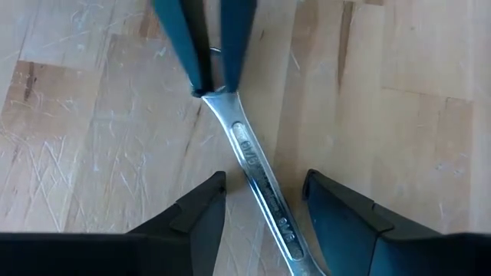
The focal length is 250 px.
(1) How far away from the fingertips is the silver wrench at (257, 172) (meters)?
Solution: 0.008 meters
